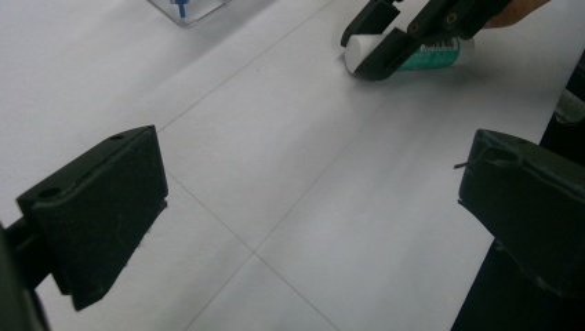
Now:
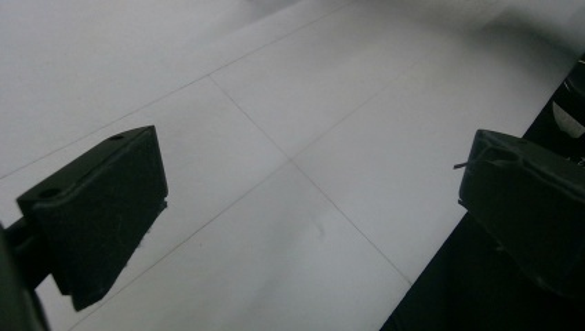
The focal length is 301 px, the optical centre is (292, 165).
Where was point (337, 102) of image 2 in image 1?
[307, 157]
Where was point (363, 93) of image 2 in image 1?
[338, 138]
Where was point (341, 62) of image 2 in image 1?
[308, 99]
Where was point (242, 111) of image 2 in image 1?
[188, 191]
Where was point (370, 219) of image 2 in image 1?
[359, 317]
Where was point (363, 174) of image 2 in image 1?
[346, 254]
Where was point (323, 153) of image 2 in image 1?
[295, 234]
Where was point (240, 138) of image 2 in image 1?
[189, 232]
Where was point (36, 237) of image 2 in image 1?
on the gripper
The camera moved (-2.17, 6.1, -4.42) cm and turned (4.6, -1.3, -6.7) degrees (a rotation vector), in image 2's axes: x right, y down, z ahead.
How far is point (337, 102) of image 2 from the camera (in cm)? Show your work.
In image 1: (307, 157)
Lens distortion: small
Without the rotation = (307, 157) rotated by (-4.6, 1.3, 6.7) degrees = (313, 183)
Disparity in y = 183 - 102 = 81 px
Pixels from centre = 183 - 165 = 18 px
Depth = (focal length · move down - pixels from centre · move ahead) / disparity = (301 · 6.1 - 18 · (-4.42)) / 81 = (1836.1 - (-79.56)) / 81 = 1915.66 / 81 = 23.7 cm
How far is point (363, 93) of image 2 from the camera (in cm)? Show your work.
In image 1: (338, 138)
Lens distortion: small
Without the rotation = (338, 138) rotated by (-4.6, 1.3, 6.7) degrees = (346, 168)
Disparity in y = 168 - 93 = 75 px
Pixels from centre = 168 - 165 = 3 px
Depth = (focal length · move down - pixels from centre · move ahead) / disparity = (301 · 6.1 - 3 · (-4.42)) / 75 = (1836.1 - (-13.26)) / 75 = 1849.36 / 75 = 24.7 cm
